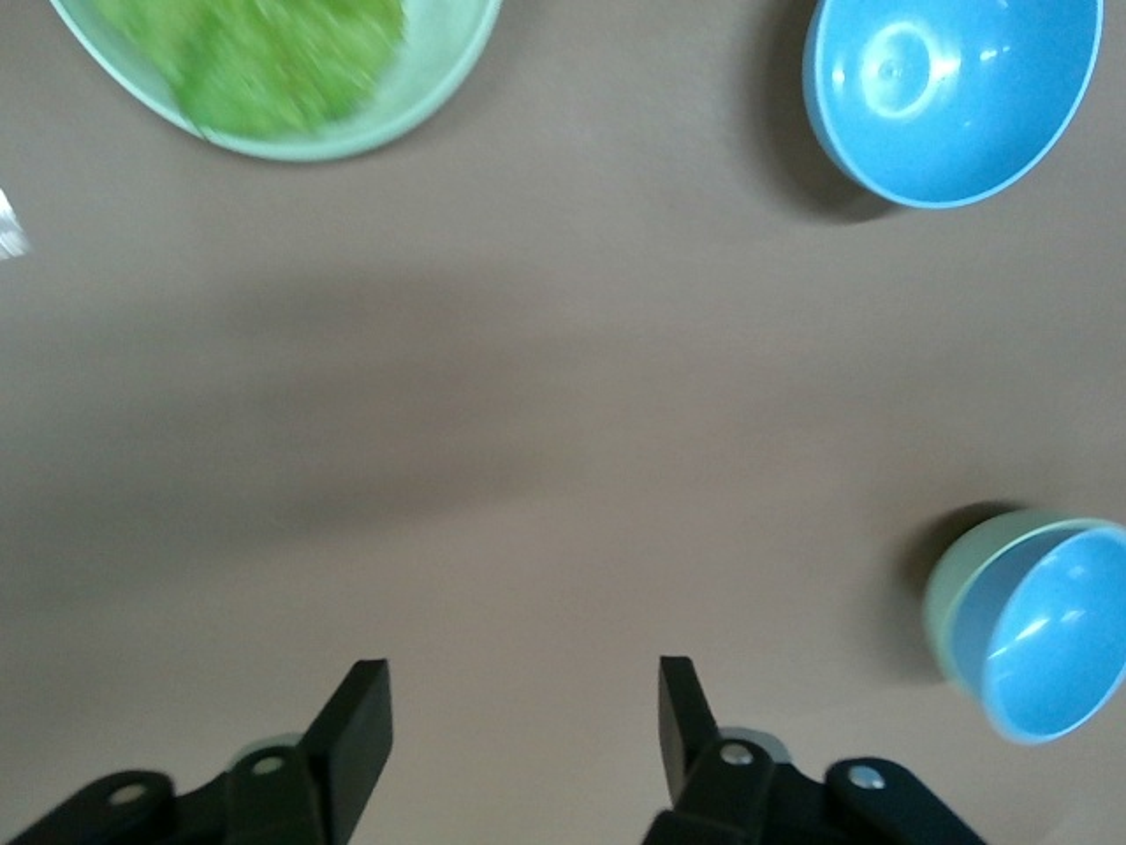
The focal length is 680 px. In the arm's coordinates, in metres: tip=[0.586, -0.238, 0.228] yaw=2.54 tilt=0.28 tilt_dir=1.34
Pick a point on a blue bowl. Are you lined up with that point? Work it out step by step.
Blue bowl: pixel (936, 97)
Spot straight below the gripper: (506, 399)
Gap right in the image ≈ 0.224 m
Gap up in the image ≈ 0.153 m
Image right, in the arm's axes = (cos(yaw), sin(yaw)) = (cos(2.54), sin(2.54)) = (-0.824, 0.566)
Image up, in the arm's axes = (-sin(yaw), cos(yaw)) = (-0.566, -0.824)
Move = gap right × image right + gap up × image up = 0.224 × (-0.824, 0.566) + 0.153 × (-0.566, -0.824) = (-0.271, 0.001) m
Goal = tip + move = (0.586, -0.238) + (-0.271, 0.001) = (0.315, -0.237) m
Length of the move = √((-0.271)² + 0.001²) = 0.271 m
Lined up (within 0.02 m)? 0.271 ≥ 0.02, so no
